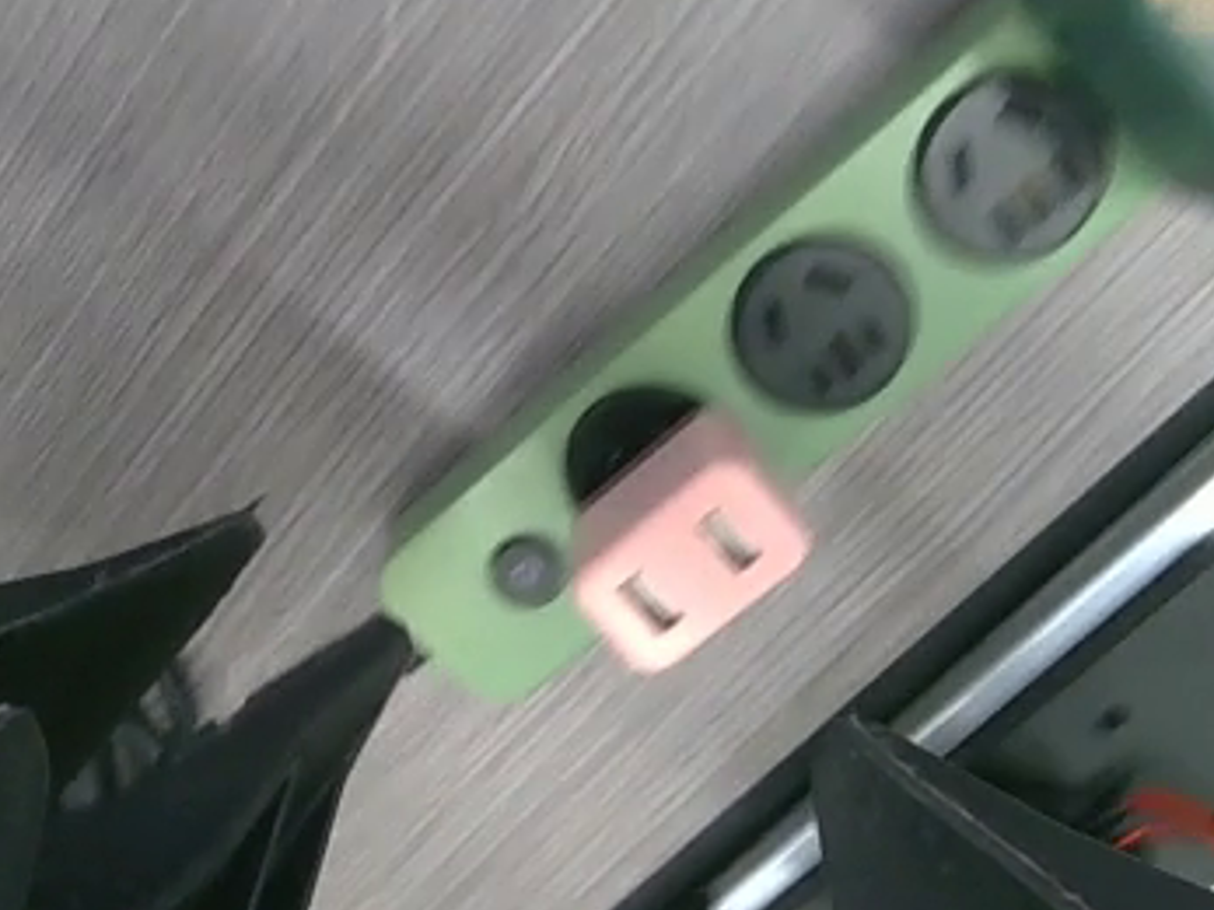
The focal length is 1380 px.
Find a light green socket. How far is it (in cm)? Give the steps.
Location: (498, 645)
Edge pixels: (679, 279), (831, 458)
Apparent size = √((831 - 679)² + (458 - 279)²) = 235 px
True size ≈ 4.8 cm
Distance from the camera = focal length · true size / apparent size = 1380 · 4.8 / 235 = 28.2 cm
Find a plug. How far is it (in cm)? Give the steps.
Location: (694, 533)
Edge pixels: (586, 618), (764, 476)
Apparent size = √((764 - 586)² + (618 - 476)²) = 228 px
True size ≈ 4.1 cm
Distance from the camera = focal length · true size / apparent size = 1380 · 4.1 / 228 = 24.8 cm
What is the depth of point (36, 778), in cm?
14.7
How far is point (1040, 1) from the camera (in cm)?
23.8
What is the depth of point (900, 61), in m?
0.28
